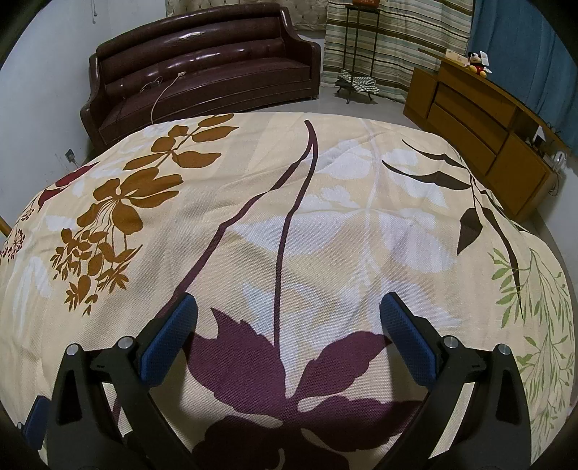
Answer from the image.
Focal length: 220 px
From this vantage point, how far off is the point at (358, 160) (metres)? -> That's 0.204 metres.
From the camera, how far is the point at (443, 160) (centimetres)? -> It's about 21.8 centimetres away.
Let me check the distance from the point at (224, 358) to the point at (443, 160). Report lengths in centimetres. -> Straight line: 29.6 centimetres.
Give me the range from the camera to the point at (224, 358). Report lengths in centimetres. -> Close to 9.2 centimetres.
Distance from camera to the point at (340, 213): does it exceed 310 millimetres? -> No.
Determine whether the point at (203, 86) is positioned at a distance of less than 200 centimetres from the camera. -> Yes.
